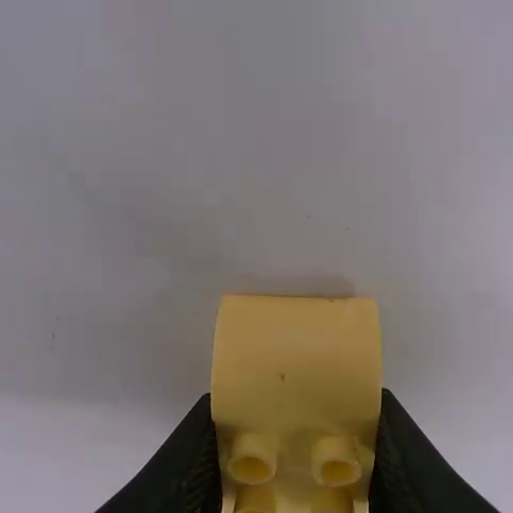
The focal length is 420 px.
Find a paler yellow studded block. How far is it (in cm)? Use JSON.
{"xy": [297, 368], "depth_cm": 7.8}
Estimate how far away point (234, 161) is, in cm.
7.5
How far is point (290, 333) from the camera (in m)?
0.08
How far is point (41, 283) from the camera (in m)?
0.08
